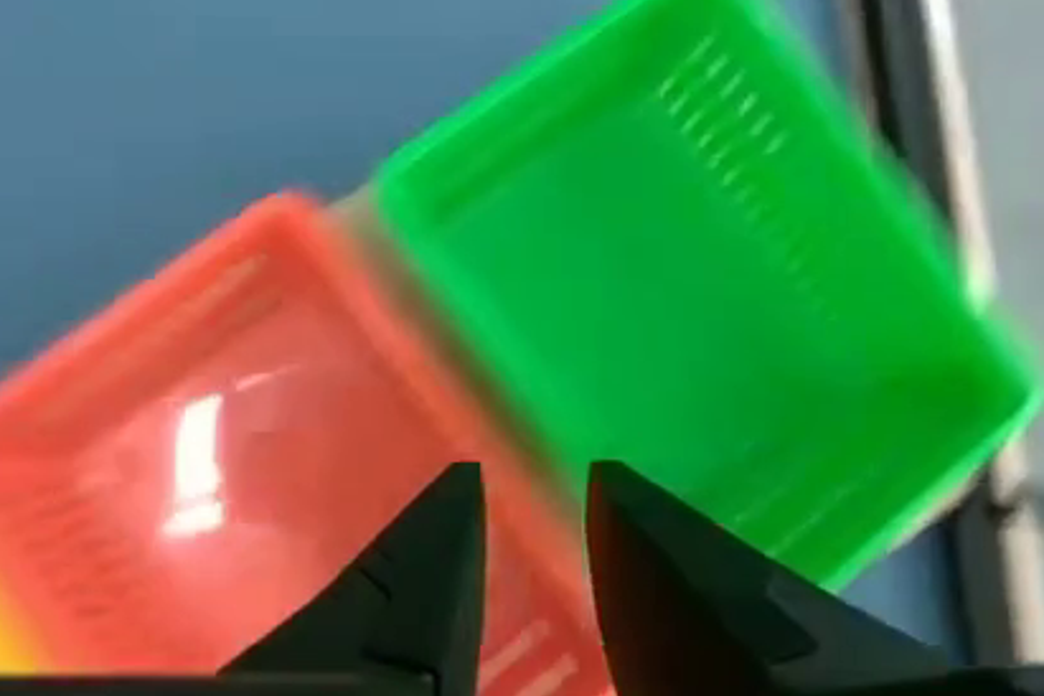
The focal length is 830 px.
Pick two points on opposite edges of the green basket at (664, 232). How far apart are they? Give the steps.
Actual span ≈ 15.9 cm
Edge pixels: (536, 57), (891, 540)
Span in pixels = sqrt((891 - 536)^2 + (540 - 57)^2) = 599 px
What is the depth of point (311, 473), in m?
0.261
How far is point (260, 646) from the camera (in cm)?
6.2
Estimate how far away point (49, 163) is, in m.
0.295
